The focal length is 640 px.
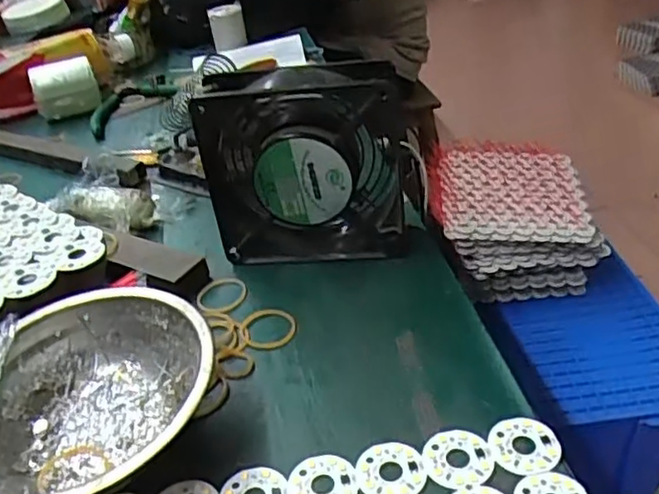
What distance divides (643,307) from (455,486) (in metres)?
0.89

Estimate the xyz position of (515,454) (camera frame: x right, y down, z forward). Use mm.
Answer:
(83, 93, 288)

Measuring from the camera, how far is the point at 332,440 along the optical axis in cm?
30.4

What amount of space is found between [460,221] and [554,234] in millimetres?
145

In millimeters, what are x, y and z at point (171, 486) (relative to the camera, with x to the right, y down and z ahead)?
(-72, 109, 293)

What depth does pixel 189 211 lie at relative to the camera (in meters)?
0.51

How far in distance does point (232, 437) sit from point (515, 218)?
0.80 m

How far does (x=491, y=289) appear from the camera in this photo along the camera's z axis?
3.523 ft

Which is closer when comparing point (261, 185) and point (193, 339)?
point (193, 339)

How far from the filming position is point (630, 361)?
0.96 m

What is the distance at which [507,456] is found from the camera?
288 millimetres

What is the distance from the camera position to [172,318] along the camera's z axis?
33.8cm

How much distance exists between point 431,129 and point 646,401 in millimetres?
715

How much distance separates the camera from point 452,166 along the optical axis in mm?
1139

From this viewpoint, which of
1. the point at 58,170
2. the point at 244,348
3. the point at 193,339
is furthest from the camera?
the point at 58,170

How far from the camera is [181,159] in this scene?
54.6 cm

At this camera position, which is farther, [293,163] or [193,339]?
[293,163]

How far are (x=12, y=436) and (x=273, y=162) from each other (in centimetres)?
20.2

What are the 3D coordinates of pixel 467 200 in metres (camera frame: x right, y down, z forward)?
(0.227, -0.077, 1.064)

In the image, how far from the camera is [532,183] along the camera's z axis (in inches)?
42.72

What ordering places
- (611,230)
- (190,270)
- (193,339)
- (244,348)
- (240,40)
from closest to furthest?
1. (193,339)
2. (244,348)
3. (190,270)
4. (240,40)
5. (611,230)

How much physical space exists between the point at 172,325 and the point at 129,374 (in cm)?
3.9

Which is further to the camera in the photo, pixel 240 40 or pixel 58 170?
pixel 240 40
